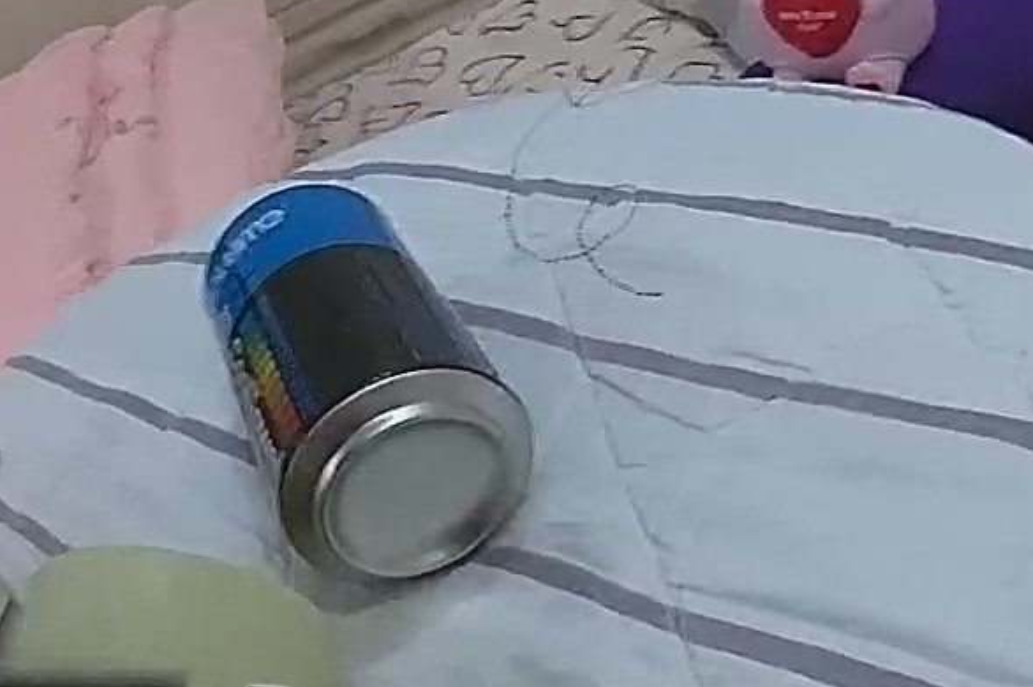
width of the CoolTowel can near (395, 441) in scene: 0.057 m
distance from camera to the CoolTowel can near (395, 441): 0.240 m
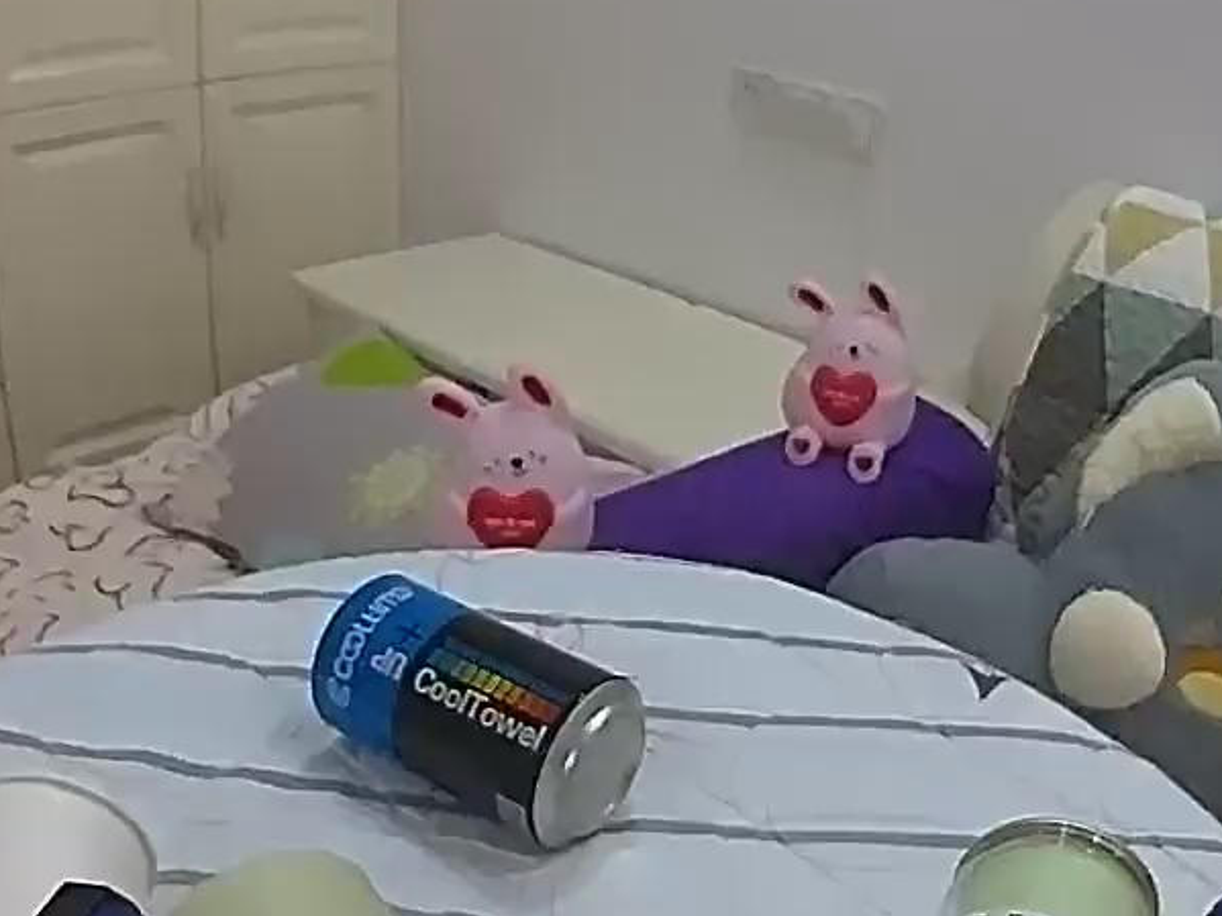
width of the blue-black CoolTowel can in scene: 0.061 m
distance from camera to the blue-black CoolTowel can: 0.413 m
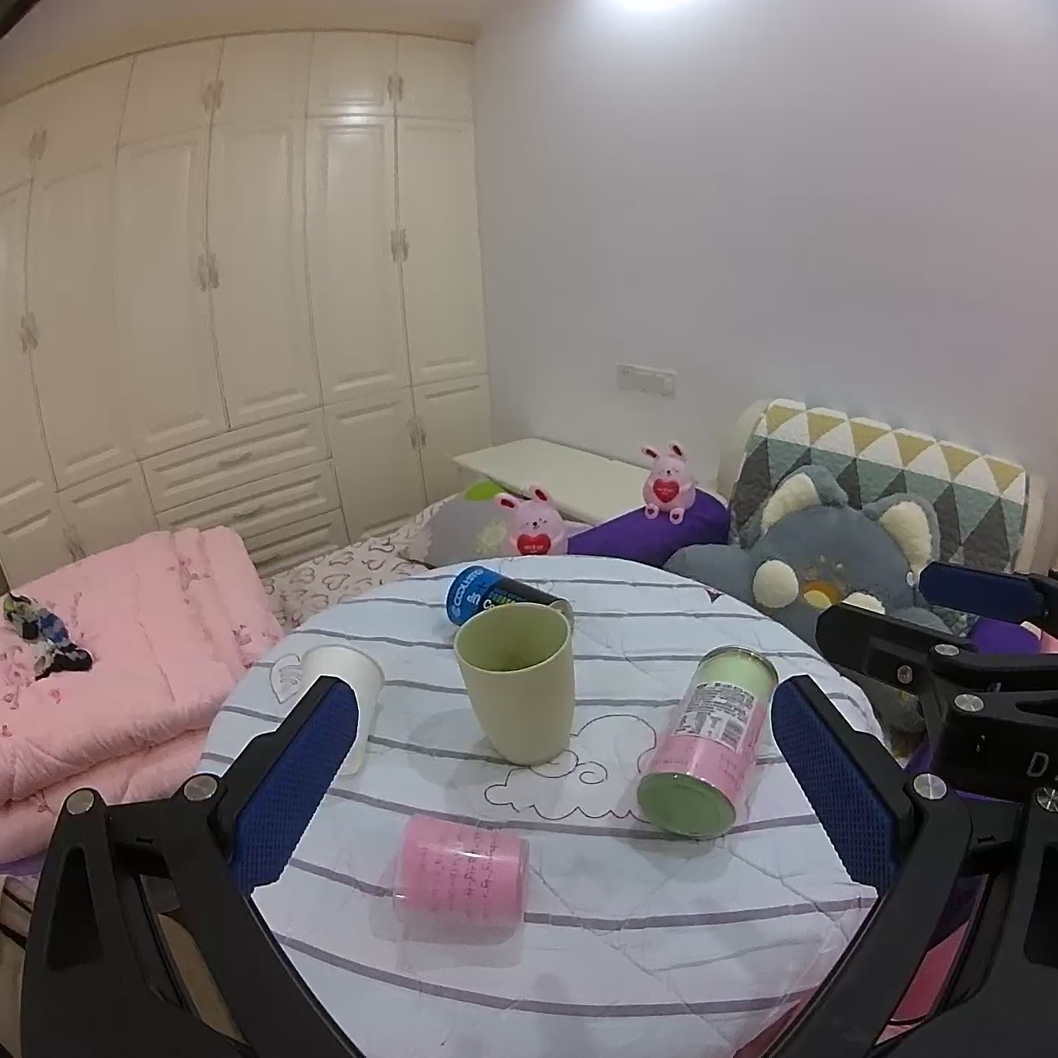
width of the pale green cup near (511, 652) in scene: 0.071 m
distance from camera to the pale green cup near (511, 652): 0.362 m
